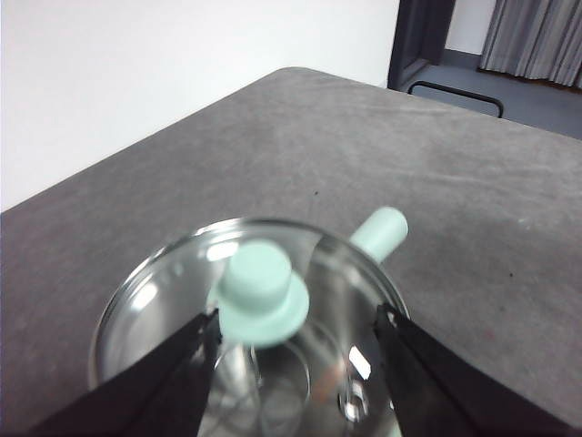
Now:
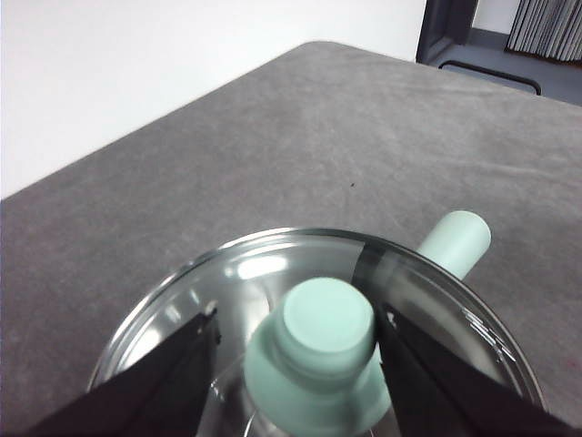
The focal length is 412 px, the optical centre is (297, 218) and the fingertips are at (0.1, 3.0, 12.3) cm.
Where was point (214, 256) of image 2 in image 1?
[186, 241]
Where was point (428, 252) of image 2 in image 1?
[357, 239]
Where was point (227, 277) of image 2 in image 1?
[198, 259]
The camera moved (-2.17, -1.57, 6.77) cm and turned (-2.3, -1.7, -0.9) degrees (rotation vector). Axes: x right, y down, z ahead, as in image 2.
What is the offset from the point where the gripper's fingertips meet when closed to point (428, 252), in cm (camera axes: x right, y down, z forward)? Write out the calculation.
In image 1: (357, 239)
Lens distortion: small
Without the rotation = (357, 239) rotated by (2.3, 1.7, 0.9) degrees = (369, 224)
Parallax in x = 369 - 428 = -59 px
Pixels from centre = 369 - 297 = 72 px
Depth = (focal length * move right - pixels from centre * move ahead) / parallax = (412 * (-2.17) - 72 * 6.77) / (-59) = (-894.04 - 487.44) / (-59) = -1381.48 / (-59) = 23.4 cm
Right of the camera = (x - centre x) * depth / focal length = (428 - 297) * 23.4 / 412 = 7.4 cm
Down from the camera = (y - centre y) * depth / focal length = (252 - 218) * 23.4 / 412 = 1.9 cm
Offset = (right, down, depth) - fingertips = (7.4, 1.9, 23.4) - (0.1, 3.0, 12.3) = (7.3, -1.1, 11.1) cm
Between the fingers? no
